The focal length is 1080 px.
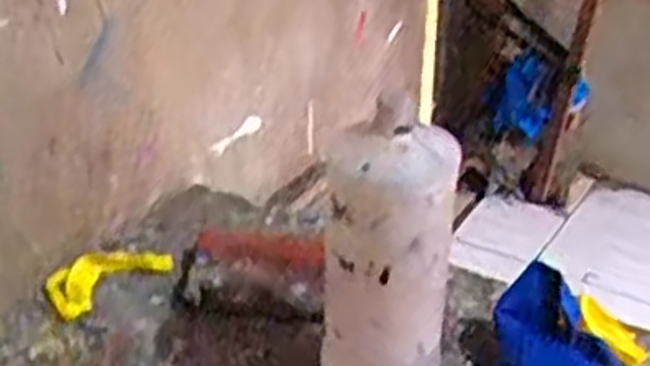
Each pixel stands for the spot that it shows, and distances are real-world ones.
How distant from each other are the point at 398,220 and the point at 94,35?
0.355m

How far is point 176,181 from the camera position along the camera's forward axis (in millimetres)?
1034

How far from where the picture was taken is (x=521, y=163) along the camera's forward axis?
7.385 ft

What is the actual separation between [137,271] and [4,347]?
0.124 m

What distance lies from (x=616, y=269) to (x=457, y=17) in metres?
0.697

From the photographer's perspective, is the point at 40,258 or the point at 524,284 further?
the point at 40,258

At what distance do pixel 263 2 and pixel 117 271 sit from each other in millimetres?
326

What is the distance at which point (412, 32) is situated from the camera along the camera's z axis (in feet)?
4.654

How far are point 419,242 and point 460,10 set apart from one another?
1497 millimetres

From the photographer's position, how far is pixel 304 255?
0.879 meters

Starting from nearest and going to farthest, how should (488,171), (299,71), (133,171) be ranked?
(133,171) → (299,71) → (488,171)

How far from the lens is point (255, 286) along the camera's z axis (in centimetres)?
85.3

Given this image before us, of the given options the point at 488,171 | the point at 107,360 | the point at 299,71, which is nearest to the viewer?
the point at 107,360

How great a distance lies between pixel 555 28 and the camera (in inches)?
83.77

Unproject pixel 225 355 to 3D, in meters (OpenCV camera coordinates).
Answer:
(-0.073, 0.128, 0.802)

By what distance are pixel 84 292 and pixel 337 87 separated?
503 millimetres

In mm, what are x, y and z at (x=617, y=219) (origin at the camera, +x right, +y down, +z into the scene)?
(644, 79, 2341)

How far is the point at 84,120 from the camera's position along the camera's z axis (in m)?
0.905

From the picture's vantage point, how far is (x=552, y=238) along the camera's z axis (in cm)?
237.3

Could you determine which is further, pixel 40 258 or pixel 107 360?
pixel 40 258

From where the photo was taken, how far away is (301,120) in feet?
4.011

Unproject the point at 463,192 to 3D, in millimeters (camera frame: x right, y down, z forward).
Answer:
(305, 22, 2356)

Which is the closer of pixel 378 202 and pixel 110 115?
pixel 378 202
